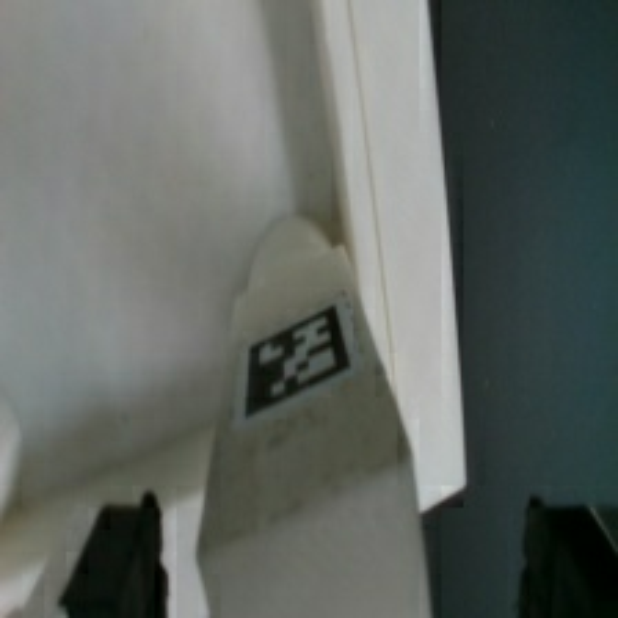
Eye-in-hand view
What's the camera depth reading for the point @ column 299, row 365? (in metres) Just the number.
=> 0.091
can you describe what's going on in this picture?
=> a pale, blocky piece with a black and white square marker sits close to the camera, against a white panel with a raised edge. a dark blue-green surface fills the right side. two black gripper fingertips poke in at the bottom corners, and it's all a bit blurry.
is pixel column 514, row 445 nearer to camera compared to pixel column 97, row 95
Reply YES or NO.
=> NO.
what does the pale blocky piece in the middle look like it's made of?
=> probably plastic
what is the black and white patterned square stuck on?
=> the pale blocky piece
